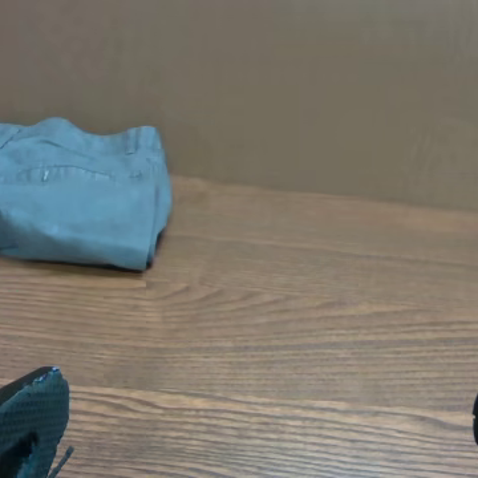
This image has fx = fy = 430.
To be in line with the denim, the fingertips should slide 22.9 cm left.
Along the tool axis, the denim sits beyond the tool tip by 33.1 cm.
